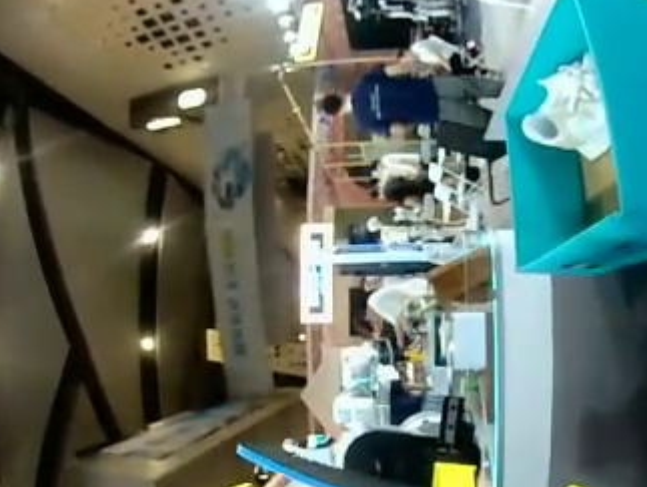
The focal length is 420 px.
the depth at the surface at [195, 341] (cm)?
745.3 cm
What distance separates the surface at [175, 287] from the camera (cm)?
716.9 cm
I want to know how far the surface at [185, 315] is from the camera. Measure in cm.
733.1 cm
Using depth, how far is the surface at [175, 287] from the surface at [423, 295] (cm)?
624.5 cm
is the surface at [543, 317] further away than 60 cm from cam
Yep
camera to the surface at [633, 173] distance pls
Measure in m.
0.285 m
